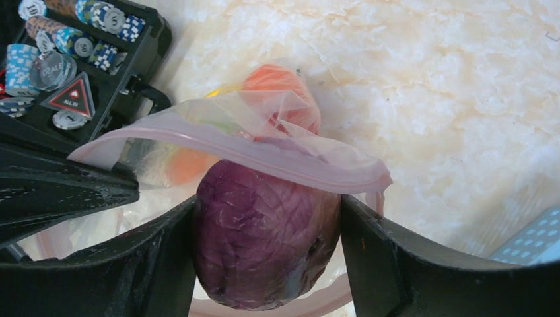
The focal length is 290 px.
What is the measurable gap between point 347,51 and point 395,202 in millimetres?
203

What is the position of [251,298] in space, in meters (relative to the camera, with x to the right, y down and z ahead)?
(-0.011, 0.052, 0.108)

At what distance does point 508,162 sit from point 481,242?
94mm

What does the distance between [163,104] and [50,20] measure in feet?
0.71

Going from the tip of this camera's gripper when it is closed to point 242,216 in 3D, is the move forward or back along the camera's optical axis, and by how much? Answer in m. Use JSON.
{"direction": "back", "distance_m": 0.046}

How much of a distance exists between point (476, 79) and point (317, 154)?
1.069 feet

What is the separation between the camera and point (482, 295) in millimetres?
49

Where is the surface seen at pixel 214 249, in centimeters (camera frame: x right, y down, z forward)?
(-2.4, 3.3, 10.6)

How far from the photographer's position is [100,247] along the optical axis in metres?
0.08

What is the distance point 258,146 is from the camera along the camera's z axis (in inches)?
4.10

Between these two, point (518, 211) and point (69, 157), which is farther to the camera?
point (518, 211)

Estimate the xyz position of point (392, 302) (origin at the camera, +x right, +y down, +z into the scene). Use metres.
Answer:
(0.032, 0.041, 0.081)

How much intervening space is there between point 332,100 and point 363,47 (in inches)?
3.21

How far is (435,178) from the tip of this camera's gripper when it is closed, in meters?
0.25

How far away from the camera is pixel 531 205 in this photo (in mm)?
301

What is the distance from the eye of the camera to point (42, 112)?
396 mm

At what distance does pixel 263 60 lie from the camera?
39.9 centimetres

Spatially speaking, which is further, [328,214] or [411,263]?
[328,214]

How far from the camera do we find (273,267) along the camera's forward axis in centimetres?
10.6

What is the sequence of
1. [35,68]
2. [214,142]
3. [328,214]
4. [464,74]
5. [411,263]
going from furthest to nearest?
[35,68] → [464,74] → [328,214] → [214,142] → [411,263]

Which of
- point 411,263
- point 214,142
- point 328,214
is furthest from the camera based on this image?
point 328,214

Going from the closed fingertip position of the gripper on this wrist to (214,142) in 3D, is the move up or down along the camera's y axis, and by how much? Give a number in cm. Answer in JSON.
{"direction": "up", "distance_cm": 2.6}

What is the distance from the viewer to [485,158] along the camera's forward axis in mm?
318

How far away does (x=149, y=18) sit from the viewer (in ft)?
1.28

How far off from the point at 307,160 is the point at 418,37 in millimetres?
338

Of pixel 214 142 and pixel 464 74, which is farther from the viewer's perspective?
pixel 464 74

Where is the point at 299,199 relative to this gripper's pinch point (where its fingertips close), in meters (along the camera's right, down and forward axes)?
(0.011, -0.006, -0.041)
